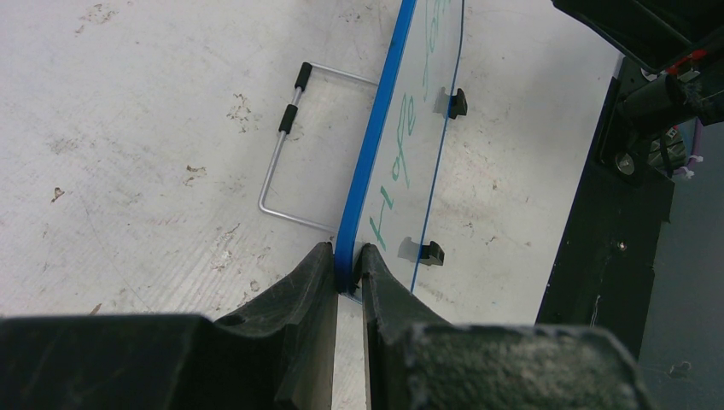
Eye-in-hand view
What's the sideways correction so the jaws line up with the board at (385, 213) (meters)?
0.016 m to the right
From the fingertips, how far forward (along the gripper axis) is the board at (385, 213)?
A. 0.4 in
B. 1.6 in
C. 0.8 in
C.
